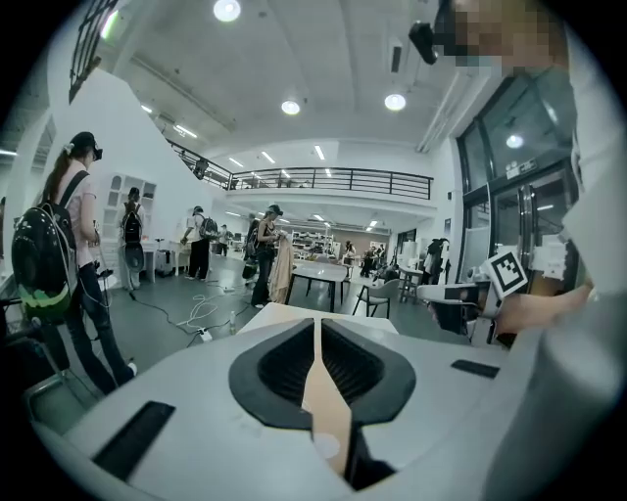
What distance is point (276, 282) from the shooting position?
206.4cm

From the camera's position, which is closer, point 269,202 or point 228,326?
point 228,326

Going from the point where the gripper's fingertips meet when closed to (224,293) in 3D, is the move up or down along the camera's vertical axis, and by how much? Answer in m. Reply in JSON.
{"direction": "down", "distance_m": 0.774}

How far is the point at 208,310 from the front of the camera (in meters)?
1.690

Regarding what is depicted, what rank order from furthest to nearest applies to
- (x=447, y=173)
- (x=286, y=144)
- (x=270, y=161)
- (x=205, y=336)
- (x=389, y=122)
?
(x=270, y=161)
(x=286, y=144)
(x=389, y=122)
(x=447, y=173)
(x=205, y=336)

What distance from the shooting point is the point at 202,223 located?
259.6cm

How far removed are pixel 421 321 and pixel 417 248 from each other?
2.545 meters

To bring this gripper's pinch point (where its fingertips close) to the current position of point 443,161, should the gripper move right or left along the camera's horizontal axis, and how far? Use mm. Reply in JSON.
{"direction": "right", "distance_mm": 3524}

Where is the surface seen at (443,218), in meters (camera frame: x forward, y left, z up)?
(3.169, -3.345, 0.769)

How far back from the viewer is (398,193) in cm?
417.7

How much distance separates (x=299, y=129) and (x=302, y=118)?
42.2 centimetres

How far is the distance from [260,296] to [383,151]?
215.56 inches

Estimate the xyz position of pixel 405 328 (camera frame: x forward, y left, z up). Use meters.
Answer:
(1.978, -1.407, -1.290)

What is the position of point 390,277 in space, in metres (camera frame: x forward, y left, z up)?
(3.419, -1.832, -0.744)

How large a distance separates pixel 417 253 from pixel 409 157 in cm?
318.6

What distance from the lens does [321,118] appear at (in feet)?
13.813

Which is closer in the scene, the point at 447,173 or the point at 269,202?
the point at 447,173

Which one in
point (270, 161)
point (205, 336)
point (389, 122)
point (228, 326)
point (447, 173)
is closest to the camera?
point (205, 336)

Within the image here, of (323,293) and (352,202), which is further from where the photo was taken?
(352,202)

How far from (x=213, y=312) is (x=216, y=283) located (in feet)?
4.064

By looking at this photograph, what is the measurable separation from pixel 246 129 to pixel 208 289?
6.382 meters

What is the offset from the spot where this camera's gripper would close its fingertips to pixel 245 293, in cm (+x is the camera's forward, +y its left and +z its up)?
(246.8, 136.1, -81.1)

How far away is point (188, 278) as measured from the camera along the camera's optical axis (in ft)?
8.383

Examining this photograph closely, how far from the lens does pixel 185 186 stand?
2643 millimetres

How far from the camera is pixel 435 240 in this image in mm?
3105

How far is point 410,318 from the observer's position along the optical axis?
230.6 centimetres

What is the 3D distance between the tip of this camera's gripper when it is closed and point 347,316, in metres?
0.755
